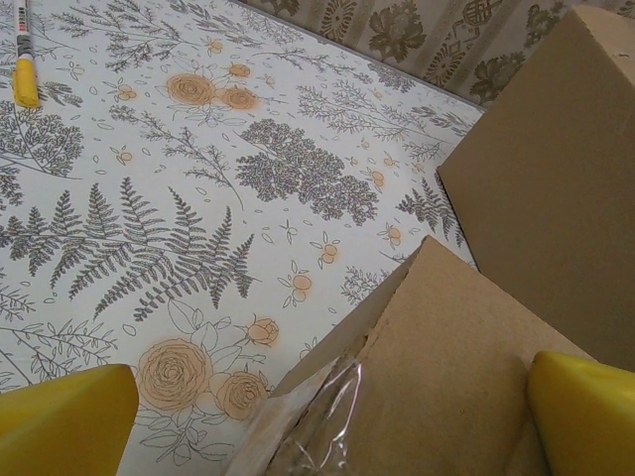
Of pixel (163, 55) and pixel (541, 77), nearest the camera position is pixel (541, 77).
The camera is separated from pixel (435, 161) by 36.5 centimetres.
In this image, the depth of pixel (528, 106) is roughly 27.8 centimetres.
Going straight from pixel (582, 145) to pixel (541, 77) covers 6.0 centimetres.
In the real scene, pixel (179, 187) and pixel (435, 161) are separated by 23.1 centimetres, point to point.
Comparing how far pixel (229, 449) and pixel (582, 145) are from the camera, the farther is pixel (582, 145).
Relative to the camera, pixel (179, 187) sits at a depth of 26.8 centimetres.
